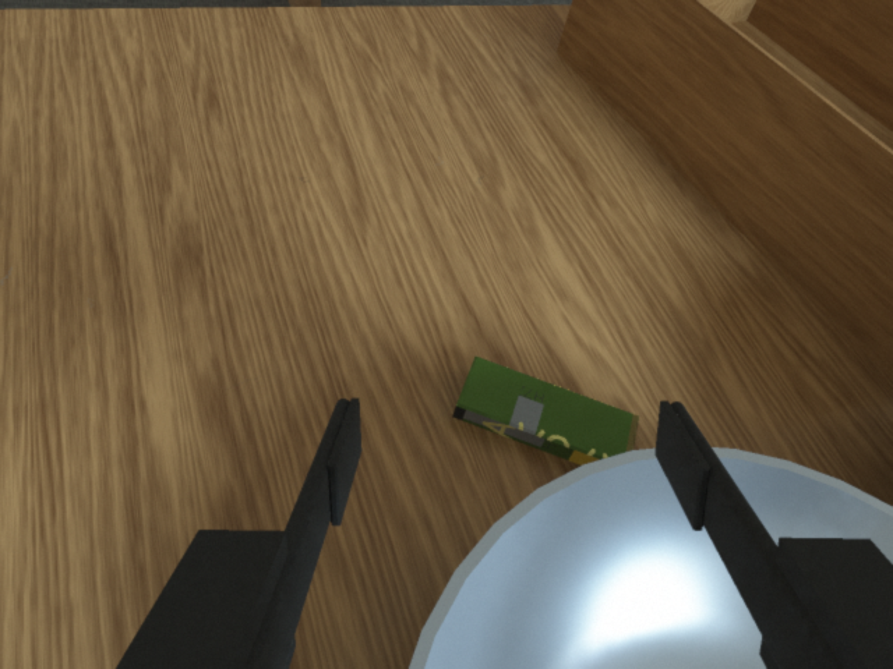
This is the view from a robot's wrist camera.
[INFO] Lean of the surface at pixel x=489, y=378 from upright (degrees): 90°
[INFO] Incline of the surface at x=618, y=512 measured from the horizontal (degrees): 57°
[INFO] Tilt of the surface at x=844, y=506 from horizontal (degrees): 65°
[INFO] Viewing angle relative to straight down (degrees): 40°
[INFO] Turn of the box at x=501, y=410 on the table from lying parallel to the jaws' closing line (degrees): 17°
